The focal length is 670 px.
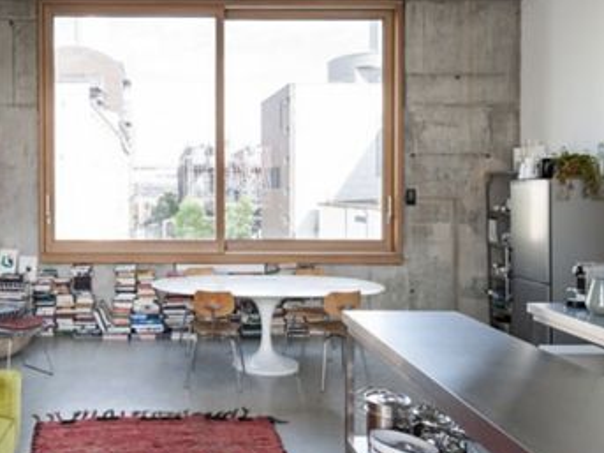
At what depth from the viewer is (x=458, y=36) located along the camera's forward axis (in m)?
7.58

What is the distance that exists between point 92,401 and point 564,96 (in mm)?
5148

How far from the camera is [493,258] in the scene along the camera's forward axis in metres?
7.43

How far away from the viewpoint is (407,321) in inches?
135

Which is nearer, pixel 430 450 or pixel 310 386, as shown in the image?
pixel 430 450

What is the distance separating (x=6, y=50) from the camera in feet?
21.9

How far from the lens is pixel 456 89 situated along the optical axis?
24.9 ft

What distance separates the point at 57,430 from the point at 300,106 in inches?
175

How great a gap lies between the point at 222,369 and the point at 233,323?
1.89 ft

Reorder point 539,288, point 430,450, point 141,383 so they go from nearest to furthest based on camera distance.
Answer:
1. point 430,450
2. point 141,383
3. point 539,288

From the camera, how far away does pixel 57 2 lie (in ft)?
22.2

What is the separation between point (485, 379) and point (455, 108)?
5559 mm

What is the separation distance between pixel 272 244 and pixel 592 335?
376 centimetres

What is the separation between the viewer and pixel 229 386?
17.4 ft

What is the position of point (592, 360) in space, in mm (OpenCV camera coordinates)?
(1793, 851, 4668)

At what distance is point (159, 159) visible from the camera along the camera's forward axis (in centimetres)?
709

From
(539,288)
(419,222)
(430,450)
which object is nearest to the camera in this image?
(430,450)

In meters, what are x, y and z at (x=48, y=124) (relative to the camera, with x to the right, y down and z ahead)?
(-2.69, -1.09, 6.79)

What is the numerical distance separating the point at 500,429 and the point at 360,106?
588 cm

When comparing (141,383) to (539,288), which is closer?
(141,383)

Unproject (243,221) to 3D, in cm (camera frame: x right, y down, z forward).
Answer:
(-66, -6, 731)

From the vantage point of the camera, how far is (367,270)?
7.45 metres

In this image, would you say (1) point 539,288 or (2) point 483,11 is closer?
(1) point 539,288
